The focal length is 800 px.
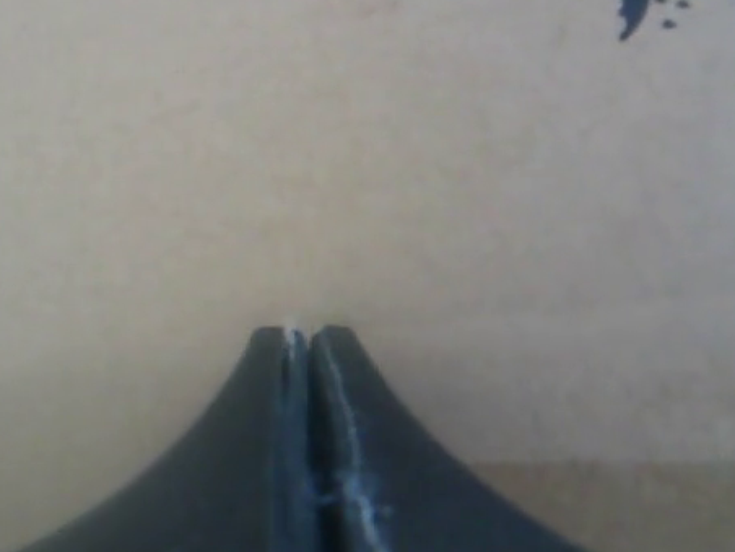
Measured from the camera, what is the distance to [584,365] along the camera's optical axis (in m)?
0.134

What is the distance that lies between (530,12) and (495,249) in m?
0.043

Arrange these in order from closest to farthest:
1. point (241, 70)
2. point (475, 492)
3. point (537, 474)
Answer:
point (475, 492), point (537, 474), point (241, 70)

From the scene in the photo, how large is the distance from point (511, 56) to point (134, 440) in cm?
10.0

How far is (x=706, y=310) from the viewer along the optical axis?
0.131 meters

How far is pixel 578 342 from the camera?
0.441ft

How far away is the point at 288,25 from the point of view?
0.154 m

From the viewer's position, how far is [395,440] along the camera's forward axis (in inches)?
3.43

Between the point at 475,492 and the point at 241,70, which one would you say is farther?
the point at 241,70

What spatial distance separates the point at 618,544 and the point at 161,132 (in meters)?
0.109

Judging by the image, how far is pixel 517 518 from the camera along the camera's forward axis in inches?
2.91

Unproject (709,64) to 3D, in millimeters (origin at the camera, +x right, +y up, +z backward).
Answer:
(56, 35, -135)

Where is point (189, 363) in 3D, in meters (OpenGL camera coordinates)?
(-0.034, -0.017, -0.152)

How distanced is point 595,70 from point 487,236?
0.034m

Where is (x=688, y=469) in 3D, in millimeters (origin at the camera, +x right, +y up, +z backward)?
(48, -29, -128)

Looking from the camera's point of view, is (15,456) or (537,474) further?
(15,456)

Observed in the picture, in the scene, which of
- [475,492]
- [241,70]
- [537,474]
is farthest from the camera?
[241,70]

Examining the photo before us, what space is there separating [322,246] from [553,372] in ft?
0.149

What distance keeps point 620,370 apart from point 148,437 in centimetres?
8.5

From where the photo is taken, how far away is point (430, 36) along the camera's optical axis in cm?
14.7

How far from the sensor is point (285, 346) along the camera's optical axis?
0.109 meters

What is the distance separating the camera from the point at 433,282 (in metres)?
0.141

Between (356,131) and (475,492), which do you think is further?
(356,131)
